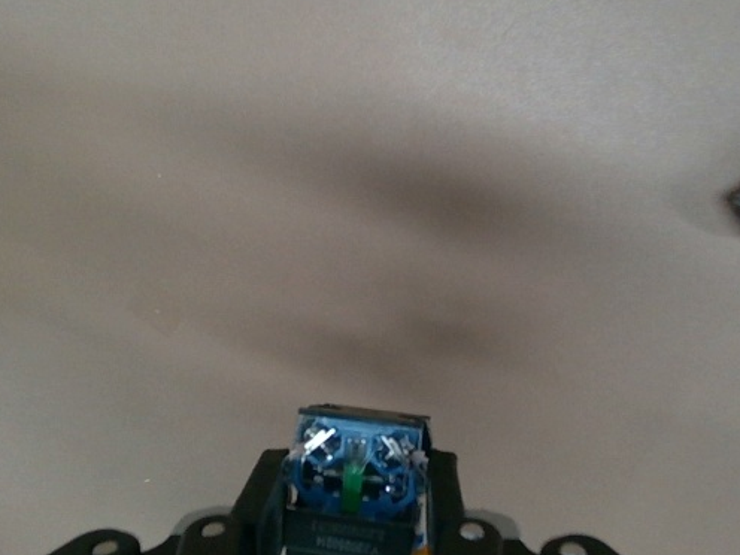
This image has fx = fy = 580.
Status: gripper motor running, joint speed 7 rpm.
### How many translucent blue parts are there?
Just one.

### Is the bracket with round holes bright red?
No, the bracket with round holes is black.

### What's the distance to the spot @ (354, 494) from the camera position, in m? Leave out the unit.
0.147

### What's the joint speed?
7 rpm.

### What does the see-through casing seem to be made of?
It seems to be made of translucent plastic.

